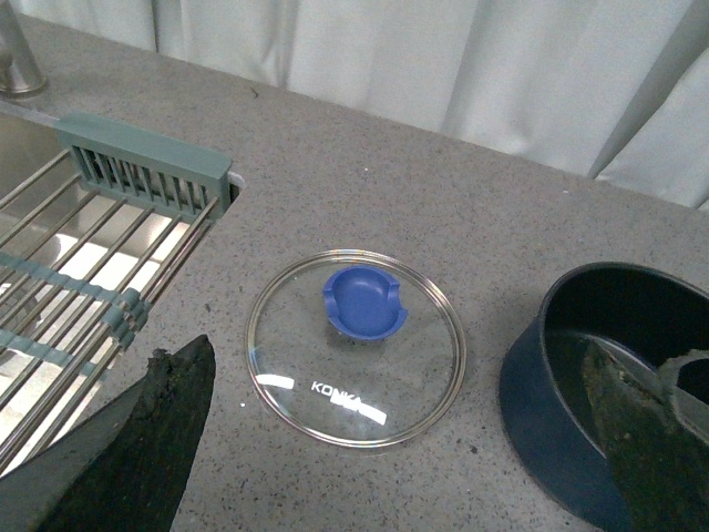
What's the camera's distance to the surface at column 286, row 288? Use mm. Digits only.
371

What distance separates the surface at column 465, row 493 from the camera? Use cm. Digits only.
28.6

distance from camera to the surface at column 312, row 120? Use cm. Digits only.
53.6

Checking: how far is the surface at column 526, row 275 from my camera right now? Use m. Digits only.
0.420

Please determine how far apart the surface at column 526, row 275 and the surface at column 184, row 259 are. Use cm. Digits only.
33.1

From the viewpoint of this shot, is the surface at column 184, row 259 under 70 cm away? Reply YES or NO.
YES

